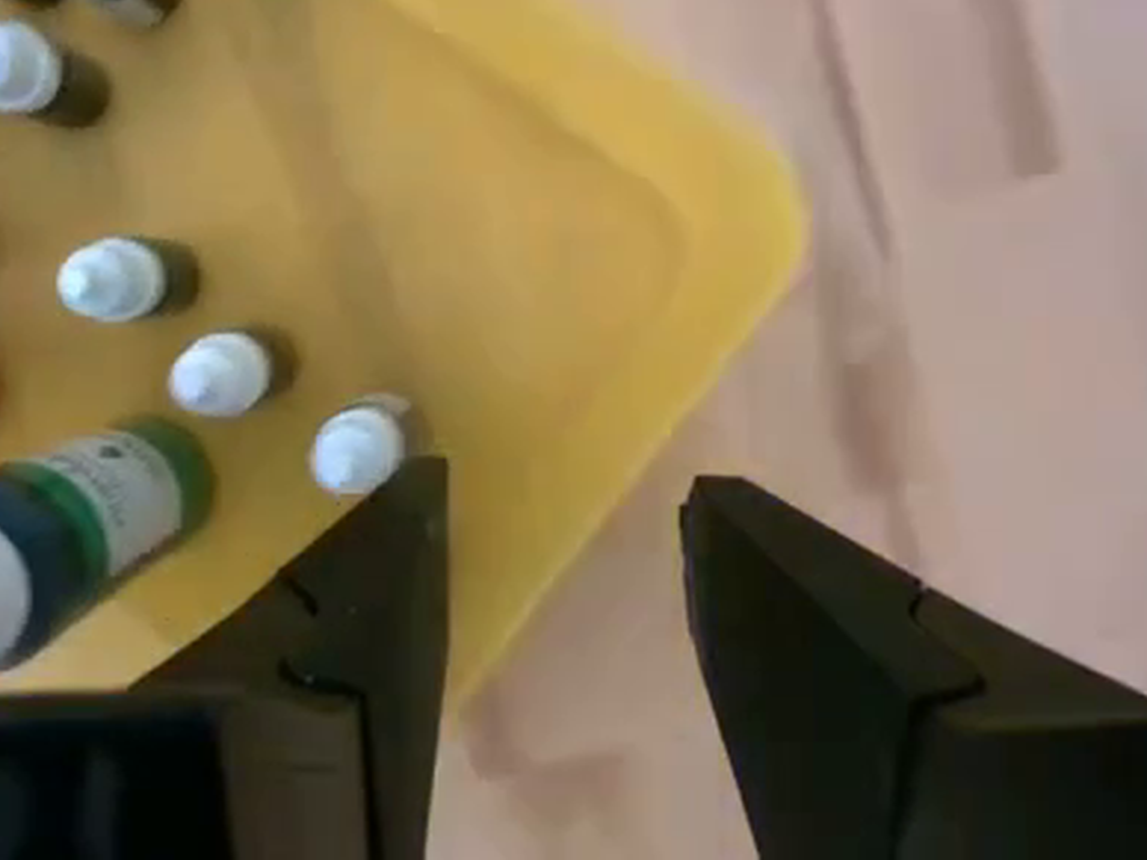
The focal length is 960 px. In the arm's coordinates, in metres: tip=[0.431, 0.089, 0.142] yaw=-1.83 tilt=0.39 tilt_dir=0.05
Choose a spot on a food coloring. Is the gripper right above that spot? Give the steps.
Food coloring: pixel (128, 276)
Where the gripper would land: (597, 424)
Offset right in the picture ≈ -0.096 m
Offset up in the picture ≈ 0.035 m
Picture right, in the arm's axes = (cos(yaw), sin(yaw)) = (cos(-1.83), sin(-1.83)) = (-0.256, -0.967)
Picture up, in the arm's axes = (-sin(yaw), cos(yaw)) = (0.967, -0.256)
Move = offset right × picture right + offset up × picture up = -0.096 × (-0.256, -0.967) + 0.035 × (0.967, -0.256) = (0.058, 0.084) m
New position = tip + move = (0.431, 0.089) + (0.058, 0.084) = (0.489, 0.173) m
Distance to move = √(0.058² + 0.084²) = 0.102 m
Lined up (within 0.02 m)? 0.102 ≥ 0.02, so no
